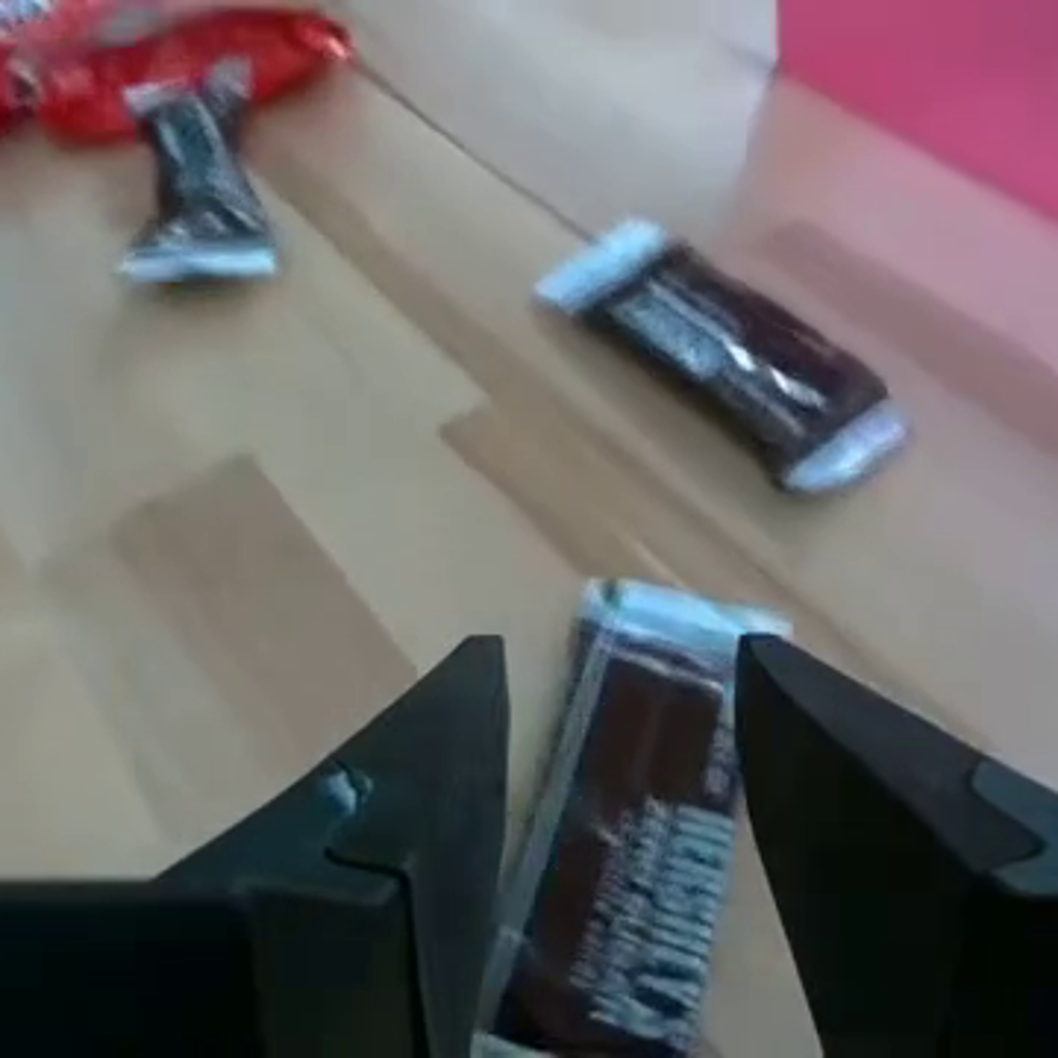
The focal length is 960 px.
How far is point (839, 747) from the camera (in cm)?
7.8
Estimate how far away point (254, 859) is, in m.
0.059
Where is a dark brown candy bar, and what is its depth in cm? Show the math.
Location: (621, 883)
Endpoints: (540, 806), (730, 846)
Size in pixels = sqrt((730 - 540)^2 + (846 - 806)^2) = 194 px
Real size: about 2.6 cm
Distance from the camera = focal length * real size / size in pixels = 960 * 2.6 / 194 = 12.9 cm
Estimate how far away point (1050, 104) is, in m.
0.194
